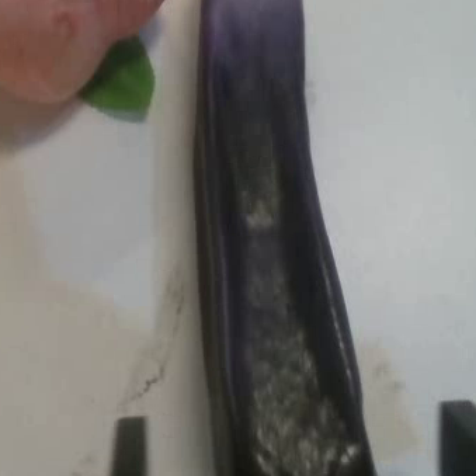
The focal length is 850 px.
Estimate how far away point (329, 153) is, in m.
0.253
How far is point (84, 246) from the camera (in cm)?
25.2
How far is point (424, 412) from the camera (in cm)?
23.4
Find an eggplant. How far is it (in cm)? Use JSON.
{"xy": [294, 461], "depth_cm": 19.8}
